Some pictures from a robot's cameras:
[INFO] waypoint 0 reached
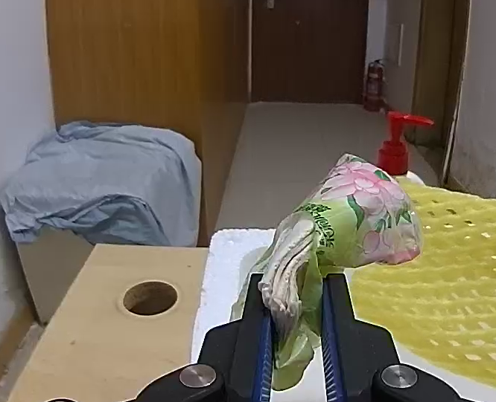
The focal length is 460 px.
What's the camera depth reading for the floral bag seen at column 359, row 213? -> 12.4 centimetres
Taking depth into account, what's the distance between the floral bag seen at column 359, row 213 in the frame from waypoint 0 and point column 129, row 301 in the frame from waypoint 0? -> 40.2 centimetres
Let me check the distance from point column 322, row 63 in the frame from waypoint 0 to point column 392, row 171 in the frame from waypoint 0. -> 381.2 centimetres
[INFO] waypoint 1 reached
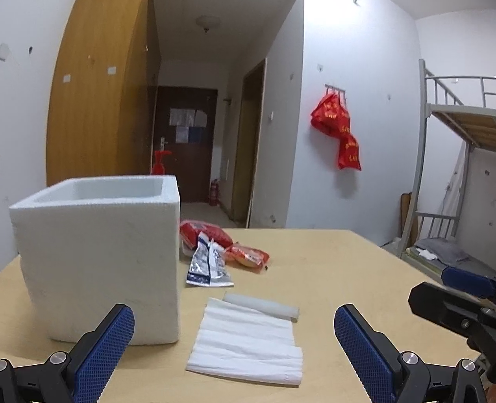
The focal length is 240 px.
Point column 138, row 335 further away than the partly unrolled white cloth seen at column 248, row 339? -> nope
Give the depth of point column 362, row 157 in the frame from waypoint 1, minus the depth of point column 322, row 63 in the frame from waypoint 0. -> -201.3 centimetres
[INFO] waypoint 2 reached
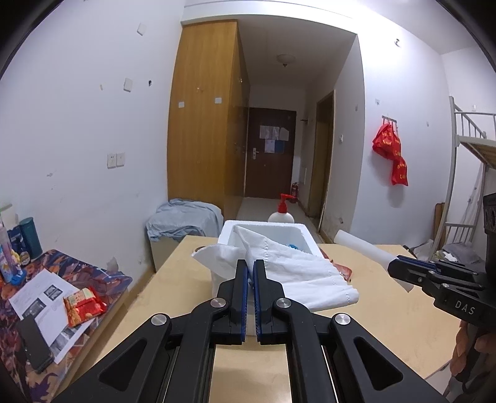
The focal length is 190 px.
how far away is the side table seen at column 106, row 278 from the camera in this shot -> 39.2 centimetres
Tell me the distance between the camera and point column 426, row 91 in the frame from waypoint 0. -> 288.0 centimetres
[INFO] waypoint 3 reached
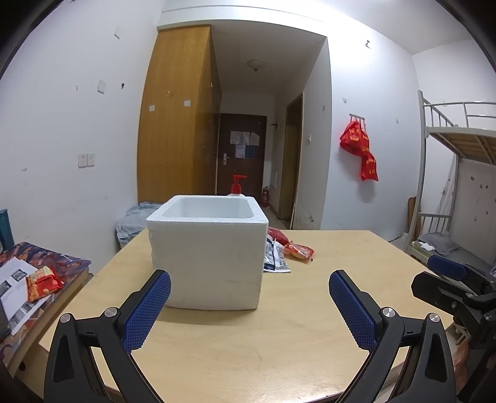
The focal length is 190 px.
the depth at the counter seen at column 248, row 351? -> 21.8 centimetres
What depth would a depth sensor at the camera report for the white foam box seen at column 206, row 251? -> 25.9 centimetres
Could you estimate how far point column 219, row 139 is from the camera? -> 396.4 centimetres
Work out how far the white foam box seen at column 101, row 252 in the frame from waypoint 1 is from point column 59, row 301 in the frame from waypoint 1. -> 8.0 centimetres
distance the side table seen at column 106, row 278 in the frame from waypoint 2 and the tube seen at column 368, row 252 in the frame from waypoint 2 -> 57.5 centimetres
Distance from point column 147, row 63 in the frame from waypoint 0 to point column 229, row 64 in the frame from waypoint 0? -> 102.2 centimetres
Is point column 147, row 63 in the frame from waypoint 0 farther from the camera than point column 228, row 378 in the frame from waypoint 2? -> yep
